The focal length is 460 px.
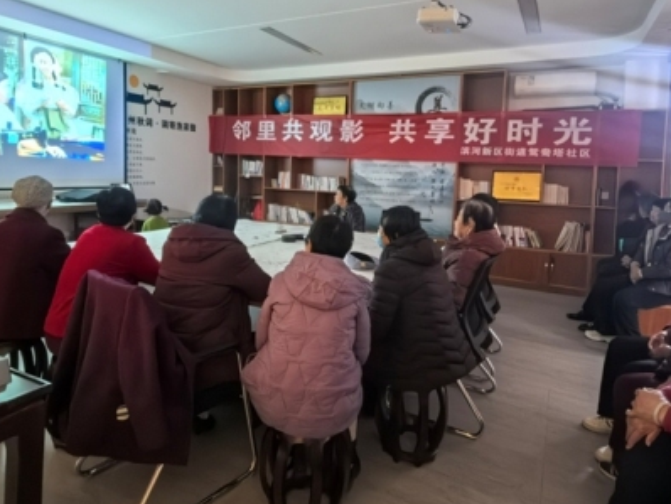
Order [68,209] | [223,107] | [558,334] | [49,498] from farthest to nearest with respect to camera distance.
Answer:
[223,107]
[68,209]
[558,334]
[49,498]

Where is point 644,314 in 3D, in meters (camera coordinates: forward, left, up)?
(2.89, -1.88, -0.36)

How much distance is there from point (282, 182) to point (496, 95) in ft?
10.3

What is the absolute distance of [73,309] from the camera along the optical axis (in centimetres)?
168

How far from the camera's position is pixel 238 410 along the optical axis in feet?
8.72

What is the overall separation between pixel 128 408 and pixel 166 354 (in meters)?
0.20

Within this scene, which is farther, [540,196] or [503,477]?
[540,196]

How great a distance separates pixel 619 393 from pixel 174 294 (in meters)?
1.94

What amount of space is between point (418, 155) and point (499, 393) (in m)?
3.32

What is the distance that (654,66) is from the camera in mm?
4563

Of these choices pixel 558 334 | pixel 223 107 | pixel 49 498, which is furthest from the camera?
pixel 223 107

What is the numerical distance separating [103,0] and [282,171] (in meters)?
3.44

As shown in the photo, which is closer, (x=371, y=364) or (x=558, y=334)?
(x=371, y=364)

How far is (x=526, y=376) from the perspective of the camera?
3.17 m

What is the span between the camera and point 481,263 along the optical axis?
253 cm

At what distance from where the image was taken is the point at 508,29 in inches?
166

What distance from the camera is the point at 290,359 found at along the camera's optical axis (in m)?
1.69

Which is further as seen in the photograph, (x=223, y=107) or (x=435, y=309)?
(x=223, y=107)

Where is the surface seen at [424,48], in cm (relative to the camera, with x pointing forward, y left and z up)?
(503, -100, 232)

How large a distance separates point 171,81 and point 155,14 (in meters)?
2.22

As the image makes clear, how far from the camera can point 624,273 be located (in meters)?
4.01

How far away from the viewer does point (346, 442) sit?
1876 mm

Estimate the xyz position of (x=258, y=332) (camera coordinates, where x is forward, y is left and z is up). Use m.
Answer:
(1.80, 0.29, -0.30)
